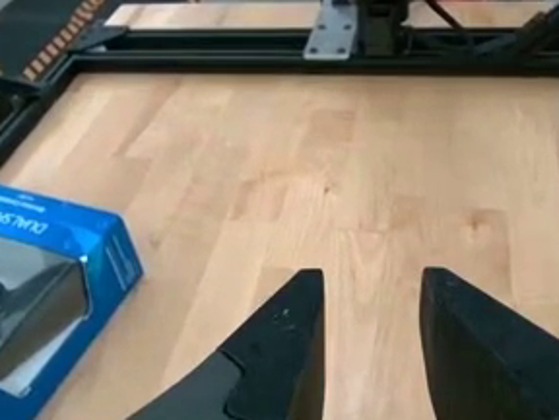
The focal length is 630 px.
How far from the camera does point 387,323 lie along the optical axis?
1.454 feet

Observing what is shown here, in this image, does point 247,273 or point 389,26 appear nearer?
point 247,273

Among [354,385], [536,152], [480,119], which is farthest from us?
[480,119]

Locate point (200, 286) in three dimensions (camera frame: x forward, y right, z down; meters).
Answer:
(0.495, -0.060, 0.060)

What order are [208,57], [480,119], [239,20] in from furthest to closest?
[239,20] > [208,57] > [480,119]

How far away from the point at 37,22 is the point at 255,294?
295.1 cm

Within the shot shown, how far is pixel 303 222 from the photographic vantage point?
1.743ft

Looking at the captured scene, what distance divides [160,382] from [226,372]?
38.5cm

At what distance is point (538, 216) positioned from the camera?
0.498 metres

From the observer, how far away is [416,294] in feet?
1.505

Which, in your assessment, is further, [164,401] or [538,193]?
[538,193]

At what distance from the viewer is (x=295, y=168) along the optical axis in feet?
1.923

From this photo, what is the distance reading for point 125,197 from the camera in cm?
58.7

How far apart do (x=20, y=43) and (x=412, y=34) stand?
2606mm

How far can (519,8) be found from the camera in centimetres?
74.9

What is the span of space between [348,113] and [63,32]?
8.526ft

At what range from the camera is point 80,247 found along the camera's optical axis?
1.469 ft

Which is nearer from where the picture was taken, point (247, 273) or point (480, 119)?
point (247, 273)

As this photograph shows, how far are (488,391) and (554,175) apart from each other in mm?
510

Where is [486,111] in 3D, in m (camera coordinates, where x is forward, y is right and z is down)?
(0.611, 0.205, -0.097)

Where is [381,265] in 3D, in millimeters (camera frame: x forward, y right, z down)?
(484, 79, 43)

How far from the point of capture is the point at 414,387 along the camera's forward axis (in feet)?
1.326

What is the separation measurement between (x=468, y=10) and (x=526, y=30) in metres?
0.145
